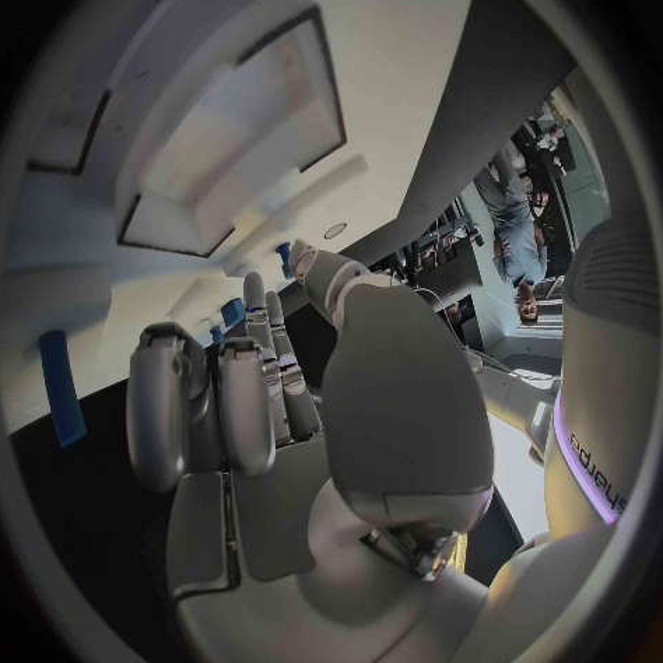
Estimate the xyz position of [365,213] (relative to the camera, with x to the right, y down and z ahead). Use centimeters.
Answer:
(3.4, -9.2, 16.8)

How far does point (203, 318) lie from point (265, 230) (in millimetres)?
131

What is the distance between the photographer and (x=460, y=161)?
0.149 m

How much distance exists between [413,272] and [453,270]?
0.836 metres

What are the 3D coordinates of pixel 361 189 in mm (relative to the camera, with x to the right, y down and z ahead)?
(21, -79, 115)

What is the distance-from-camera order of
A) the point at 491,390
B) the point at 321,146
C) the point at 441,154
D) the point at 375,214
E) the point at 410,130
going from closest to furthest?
the point at 321,146 < the point at 410,130 < the point at 441,154 < the point at 375,214 < the point at 491,390

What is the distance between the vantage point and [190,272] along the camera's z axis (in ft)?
0.325

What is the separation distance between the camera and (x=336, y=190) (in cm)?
10.1

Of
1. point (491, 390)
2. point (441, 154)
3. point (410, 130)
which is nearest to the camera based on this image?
point (410, 130)

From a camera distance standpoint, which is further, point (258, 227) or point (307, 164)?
point (258, 227)

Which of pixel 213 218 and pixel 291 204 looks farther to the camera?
pixel 291 204

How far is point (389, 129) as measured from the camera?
7.6cm

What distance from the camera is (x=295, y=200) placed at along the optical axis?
0.098 metres

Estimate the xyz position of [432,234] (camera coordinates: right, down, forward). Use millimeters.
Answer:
(715, -544, 1146)

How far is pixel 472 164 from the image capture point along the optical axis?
0.162 meters

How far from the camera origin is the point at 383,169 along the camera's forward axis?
0.113 meters

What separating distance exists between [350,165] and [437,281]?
57.46 inches

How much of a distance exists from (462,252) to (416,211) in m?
1.305

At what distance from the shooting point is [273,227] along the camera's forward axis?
10.5 cm

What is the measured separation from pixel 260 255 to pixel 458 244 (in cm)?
156.5

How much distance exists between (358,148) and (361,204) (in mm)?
63

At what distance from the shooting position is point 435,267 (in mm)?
1285

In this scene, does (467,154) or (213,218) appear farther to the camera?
(467,154)
